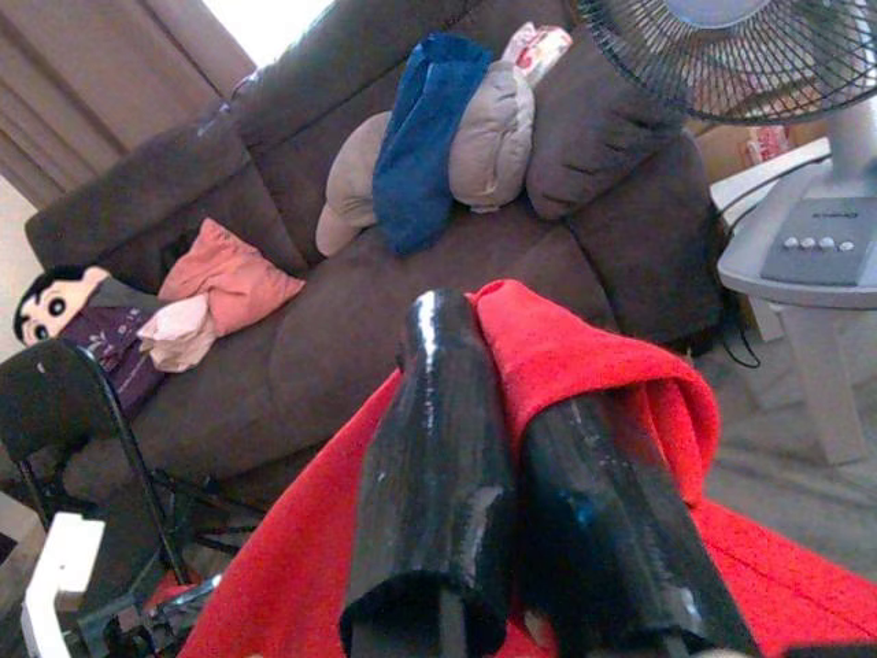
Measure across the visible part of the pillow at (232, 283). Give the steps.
True span ≈ 19.9 cm
Edges: (212, 315), (256, 248)
Apparent span = sqrt((256 - 212)^2 + (315 - 248)^2) = 80 px
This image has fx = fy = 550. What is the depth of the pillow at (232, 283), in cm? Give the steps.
Depth = focal length * true span / apparent span = 550 * 19.9 / 80 = 136.8 cm
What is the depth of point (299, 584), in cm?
8.8
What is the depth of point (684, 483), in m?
0.069
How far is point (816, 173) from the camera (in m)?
0.661
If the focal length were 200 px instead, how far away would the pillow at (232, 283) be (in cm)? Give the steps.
Depth = focal length * true span / apparent span = 200 * 19.9 / 80 = 49.7 cm
